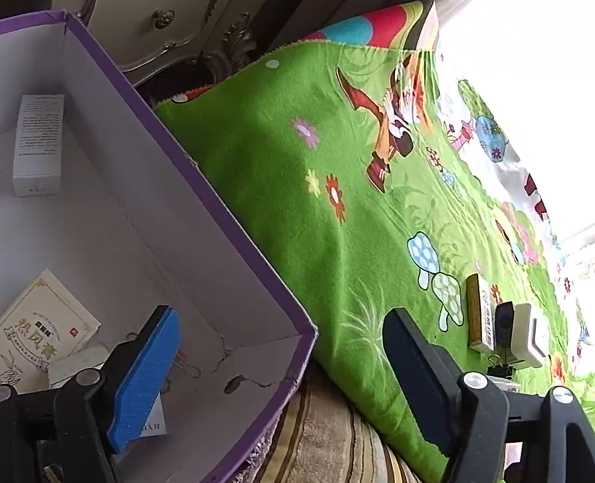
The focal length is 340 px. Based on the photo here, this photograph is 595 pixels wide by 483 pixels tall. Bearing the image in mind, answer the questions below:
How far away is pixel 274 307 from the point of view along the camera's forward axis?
19.2 centimetres

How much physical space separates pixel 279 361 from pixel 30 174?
22.0 centimetres

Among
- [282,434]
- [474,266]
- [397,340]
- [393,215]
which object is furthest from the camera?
[474,266]

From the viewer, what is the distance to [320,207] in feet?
0.683

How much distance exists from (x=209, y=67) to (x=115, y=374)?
0.560 meters

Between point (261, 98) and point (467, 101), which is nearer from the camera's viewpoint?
point (261, 98)

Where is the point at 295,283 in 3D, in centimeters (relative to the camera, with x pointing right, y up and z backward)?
(-0.1, -2.5, -19.4)

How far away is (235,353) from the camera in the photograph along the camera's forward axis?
25.1 cm

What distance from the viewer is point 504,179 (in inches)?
22.64

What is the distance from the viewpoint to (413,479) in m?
0.188

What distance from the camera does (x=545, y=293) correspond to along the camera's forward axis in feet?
1.749

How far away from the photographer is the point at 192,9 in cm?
35.2

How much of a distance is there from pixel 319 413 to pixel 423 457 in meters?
0.101

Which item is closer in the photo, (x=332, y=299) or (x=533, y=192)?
(x=332, y=299)

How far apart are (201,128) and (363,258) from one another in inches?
5.59

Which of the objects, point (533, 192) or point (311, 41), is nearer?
point (311, 41)

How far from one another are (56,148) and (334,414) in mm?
277

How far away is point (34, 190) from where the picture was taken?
0.202 metres

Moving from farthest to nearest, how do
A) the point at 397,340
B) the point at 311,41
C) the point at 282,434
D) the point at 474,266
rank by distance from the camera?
the point at 474,266, the point at 311,41, the point at 282,434, the point at 397,340

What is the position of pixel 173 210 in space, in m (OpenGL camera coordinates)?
(-0.080, 0.019, -0.205)

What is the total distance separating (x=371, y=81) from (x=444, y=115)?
256 mm

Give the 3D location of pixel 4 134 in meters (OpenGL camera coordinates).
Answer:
(-0.261, 0.091, -0.202)

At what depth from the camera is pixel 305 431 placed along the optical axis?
174mm
